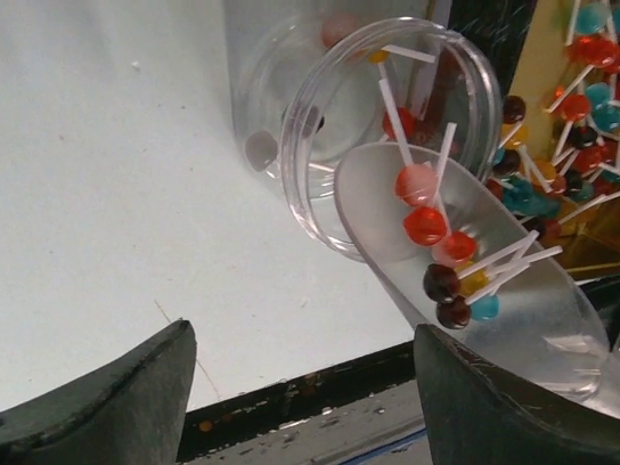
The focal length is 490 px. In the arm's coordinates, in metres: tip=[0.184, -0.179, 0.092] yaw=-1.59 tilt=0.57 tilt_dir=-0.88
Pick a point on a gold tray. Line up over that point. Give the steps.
Gold tray: at (612, 242)
Where the gripper would land: (217, 226)
Error right in the picture: about 0.251 m
Error up in the picture: about -0.050 m
Picture right, in the arm's axes = (cos(yaw), sin(yaw)) = (cos(-1.59), sin(-1.59)) = (-0.019, -1.000)
Picture up, in the arm's axes = (-sin(yaw), cos(yaw)) = (1.000, -0.019)
Move = error right * picture right + error up * picture up = 0.251 * (-0.019, -1.000) + (-0.050) * (1.000, -0.019) = (-0.055, -0.250) m
Goal = tip + move = (0.184, -0.179) + (-0.055, -0.250) = (0.129, -0.429) m
Length of the move = sqrt((-0.055)^2 + (-0.250)^2) = 0.256 m
Lined up already (within 0.02 m)? 0.256 >= 0.02, so no
